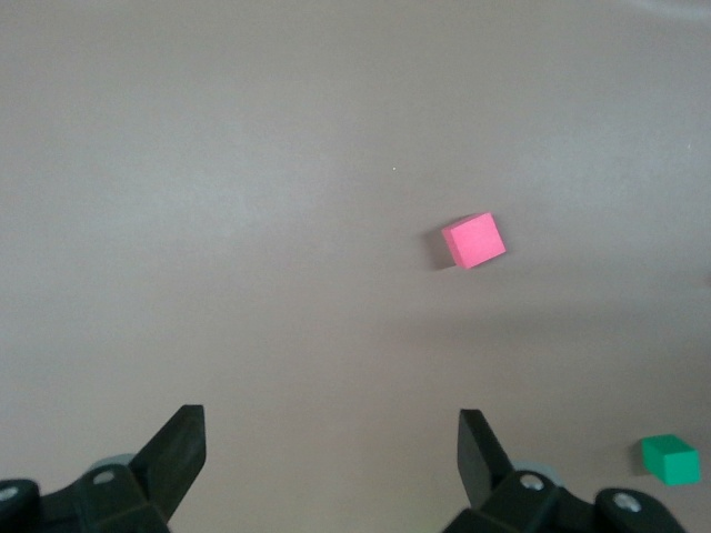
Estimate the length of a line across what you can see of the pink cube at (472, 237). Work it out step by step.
Real size: about 6.2 cm
Endpoints: (465, 219), (483, 261)
Apparent size = sqrt((483 - 465)^2 + (261 - 219)^2) = 46 px
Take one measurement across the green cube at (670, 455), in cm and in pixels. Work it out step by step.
Real size: about 7.3 cm
Endpoints: (668, 434), (674, 485)
Apparent size = sqrt((674 - 668)^2 + (485 - 434)^2) = 51 px
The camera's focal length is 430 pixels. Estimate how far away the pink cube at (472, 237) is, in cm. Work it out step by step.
Distance = focal length * real size / apparent size = 430 * 6.2 / 46 = 58.0 cm
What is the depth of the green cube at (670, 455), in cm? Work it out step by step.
Distance = focal length * real size / apparent size = 430 * 7.3 / 51 = 61.5 cm
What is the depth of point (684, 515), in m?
0.69
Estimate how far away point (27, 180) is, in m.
0.63
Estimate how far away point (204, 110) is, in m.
0.62
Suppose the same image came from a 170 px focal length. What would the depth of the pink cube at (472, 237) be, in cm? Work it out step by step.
Distance = focal length * real size / apparent size = 170 * 6.2 / 46 = 22.9 cm
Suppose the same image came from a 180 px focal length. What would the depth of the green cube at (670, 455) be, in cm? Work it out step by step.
Distance = focal length * real size / apparent size = 180 * 7.3 / 51 = 25.8 cm
